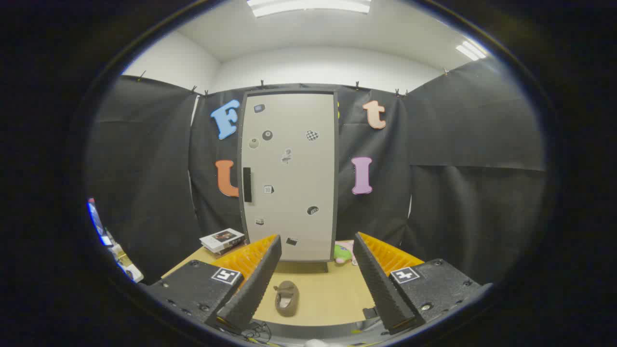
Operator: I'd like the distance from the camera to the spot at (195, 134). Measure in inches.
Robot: 40.1 in
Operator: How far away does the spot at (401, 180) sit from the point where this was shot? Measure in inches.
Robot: 44.4 in
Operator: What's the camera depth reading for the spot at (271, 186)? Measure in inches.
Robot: 24.0 in
